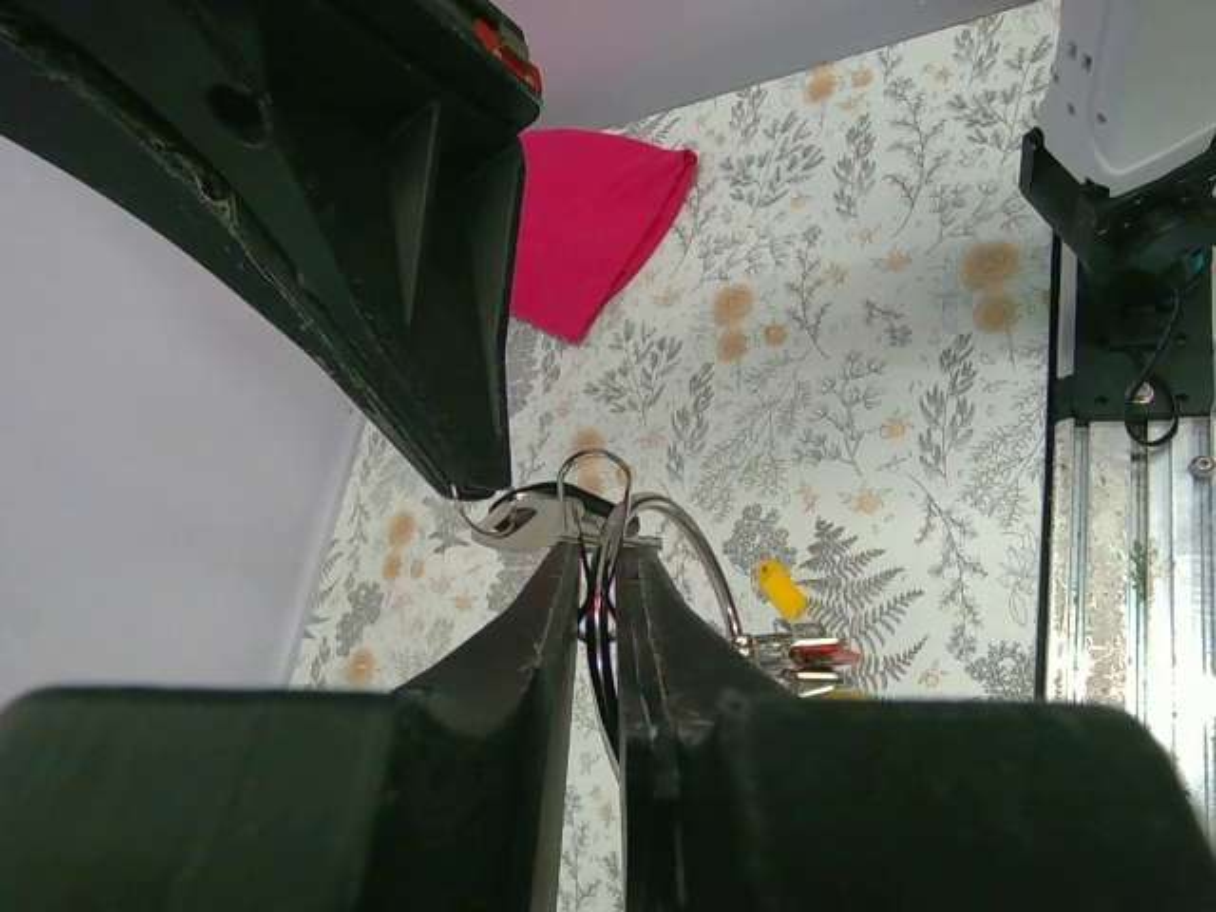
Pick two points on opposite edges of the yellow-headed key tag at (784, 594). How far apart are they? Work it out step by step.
Real span ≈ 4.7 cm
Endpoints: (761, 563), (800, 614)
Apparent span = √((800 - 761)² + (614 - 563)²) = 64 px
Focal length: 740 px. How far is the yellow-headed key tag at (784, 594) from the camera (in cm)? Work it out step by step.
Distance = focal length × real span / apparent span = 740 × 4.7 / 64 = 54.3 cm
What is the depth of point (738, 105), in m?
0.72
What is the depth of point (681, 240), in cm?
70.1
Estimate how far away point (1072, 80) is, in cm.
33.7
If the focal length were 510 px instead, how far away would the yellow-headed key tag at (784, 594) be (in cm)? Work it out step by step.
Distance = focal length × real span / apparent span = 510 × 4.7 / 64 = 37.5 cm
